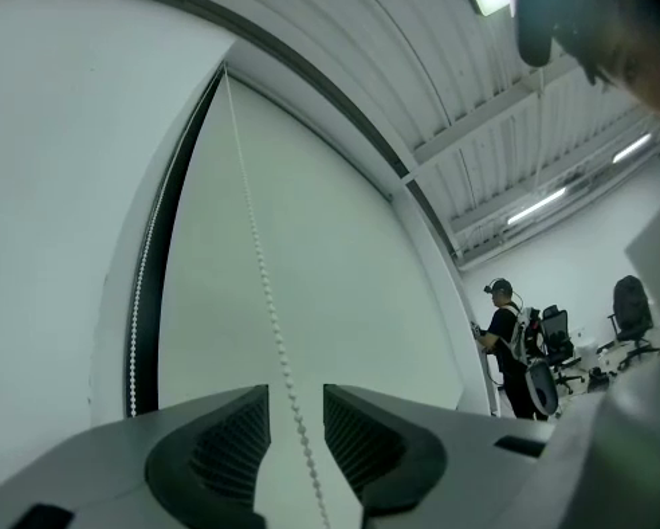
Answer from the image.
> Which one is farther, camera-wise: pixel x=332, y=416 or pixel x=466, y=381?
pixel x=466, y=381
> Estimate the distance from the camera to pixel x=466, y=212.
2553 millimeters
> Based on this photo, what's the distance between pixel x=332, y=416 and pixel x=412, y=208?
1641 millimeters
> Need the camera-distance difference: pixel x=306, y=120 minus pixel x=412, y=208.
-609 millimeters
